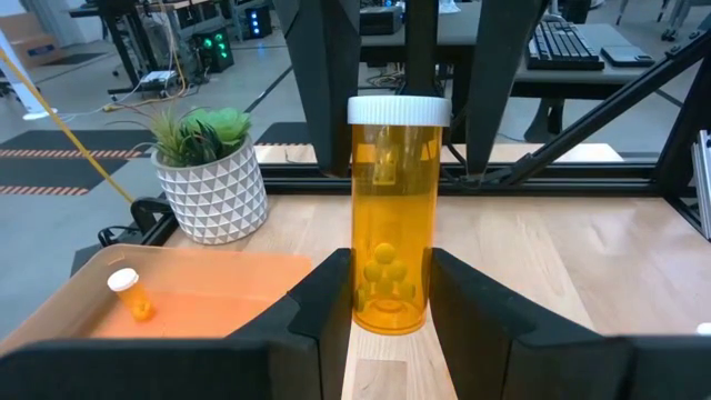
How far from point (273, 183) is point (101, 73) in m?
5.437

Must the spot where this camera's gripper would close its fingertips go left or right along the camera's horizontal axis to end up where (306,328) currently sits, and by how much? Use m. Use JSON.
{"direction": "left", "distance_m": 0.019}

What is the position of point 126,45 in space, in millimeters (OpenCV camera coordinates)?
(-2586, -1766, 3966)

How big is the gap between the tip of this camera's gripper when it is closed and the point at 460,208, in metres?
0.449

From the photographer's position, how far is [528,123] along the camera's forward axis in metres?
2.525

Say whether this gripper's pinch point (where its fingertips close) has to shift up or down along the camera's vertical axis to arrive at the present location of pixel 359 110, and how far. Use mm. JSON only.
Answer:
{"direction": "up", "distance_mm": 42}

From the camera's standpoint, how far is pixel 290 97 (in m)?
3.559

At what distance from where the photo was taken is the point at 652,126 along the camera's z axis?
2584 millimetres

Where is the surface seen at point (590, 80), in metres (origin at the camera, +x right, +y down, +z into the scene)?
(0.507, -0.268, 0.777)

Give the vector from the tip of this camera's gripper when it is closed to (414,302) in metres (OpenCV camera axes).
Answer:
(0.005, 0.008, -0.013)

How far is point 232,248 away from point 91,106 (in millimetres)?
4321

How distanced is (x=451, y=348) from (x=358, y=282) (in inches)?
1.12

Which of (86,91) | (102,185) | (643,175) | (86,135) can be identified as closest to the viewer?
(643,175)

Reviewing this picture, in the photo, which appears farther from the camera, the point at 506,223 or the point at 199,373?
the point at 506,223

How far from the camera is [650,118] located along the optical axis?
2687 mm

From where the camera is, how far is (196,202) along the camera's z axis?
0.460 meters

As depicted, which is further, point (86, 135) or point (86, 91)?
point (86, 91)

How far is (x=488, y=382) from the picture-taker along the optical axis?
2.62 inches

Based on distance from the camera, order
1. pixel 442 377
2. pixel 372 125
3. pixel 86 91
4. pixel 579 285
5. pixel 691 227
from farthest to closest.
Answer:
pixel 86 91
pixel 691 227
pixel 579 285
pixel 442 377
pixel 372 125

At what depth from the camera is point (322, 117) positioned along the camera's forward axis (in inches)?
3.56

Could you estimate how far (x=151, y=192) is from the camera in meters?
2.279

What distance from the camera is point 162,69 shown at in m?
4.002

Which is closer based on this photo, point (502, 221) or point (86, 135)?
point (502, 221)

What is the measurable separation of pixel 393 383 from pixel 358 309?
0.266 m

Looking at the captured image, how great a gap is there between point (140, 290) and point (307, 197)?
27.1 centimetres

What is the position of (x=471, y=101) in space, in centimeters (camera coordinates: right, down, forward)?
(2.6, -2.3, 8.2)

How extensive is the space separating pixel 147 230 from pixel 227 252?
0.247 meters
